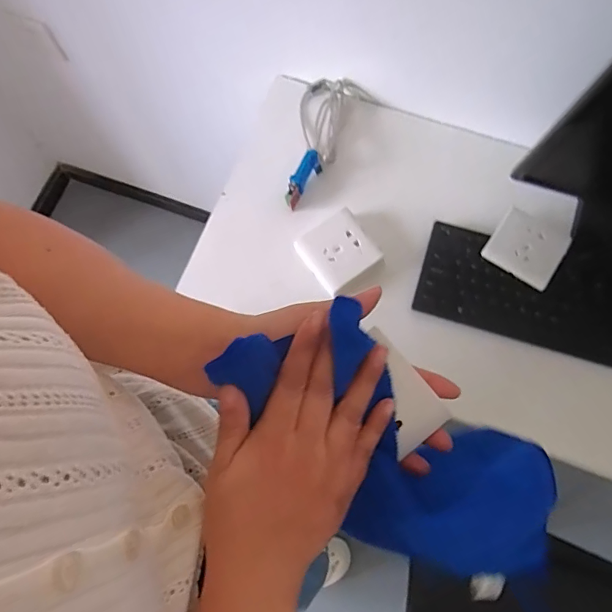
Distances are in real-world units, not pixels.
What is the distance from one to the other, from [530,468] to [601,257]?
38.6 cm

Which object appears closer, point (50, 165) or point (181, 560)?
point (181, 560)

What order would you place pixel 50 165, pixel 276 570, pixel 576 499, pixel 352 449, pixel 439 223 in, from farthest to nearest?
1. pixel 50 165
2. pixel 576 499
3. pixel 439 223
4. pixel 352 449
5. pixel 276 570

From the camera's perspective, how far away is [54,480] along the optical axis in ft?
0.640

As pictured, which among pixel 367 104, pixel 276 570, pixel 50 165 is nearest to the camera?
pixel 276 570

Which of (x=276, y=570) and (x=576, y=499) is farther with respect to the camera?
(x=576, y=499)

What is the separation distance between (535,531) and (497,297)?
34.4cm

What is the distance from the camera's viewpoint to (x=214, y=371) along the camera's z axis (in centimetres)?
29.0

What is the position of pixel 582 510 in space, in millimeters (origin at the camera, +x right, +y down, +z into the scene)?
(763, 565, 1295)

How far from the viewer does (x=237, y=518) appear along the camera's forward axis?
275 millimetres

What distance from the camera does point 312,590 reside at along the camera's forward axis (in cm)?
70.4

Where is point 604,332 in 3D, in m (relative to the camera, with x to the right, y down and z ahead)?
(0.360, 0.031, 0.565)

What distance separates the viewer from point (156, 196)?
4.936 ft

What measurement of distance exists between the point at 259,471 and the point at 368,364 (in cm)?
9.6

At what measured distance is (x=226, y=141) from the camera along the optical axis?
4.288 feet

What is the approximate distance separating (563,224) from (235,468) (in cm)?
52.8

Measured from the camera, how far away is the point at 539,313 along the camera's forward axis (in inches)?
22.95

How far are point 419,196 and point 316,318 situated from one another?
0.403m

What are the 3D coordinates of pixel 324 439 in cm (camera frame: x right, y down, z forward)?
(1.1, 8.4, 29.7)

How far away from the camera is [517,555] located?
11.92 inches

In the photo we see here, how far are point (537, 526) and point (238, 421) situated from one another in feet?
0.675

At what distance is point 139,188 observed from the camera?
1.475m

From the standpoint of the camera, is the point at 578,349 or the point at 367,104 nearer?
the point at 578,349
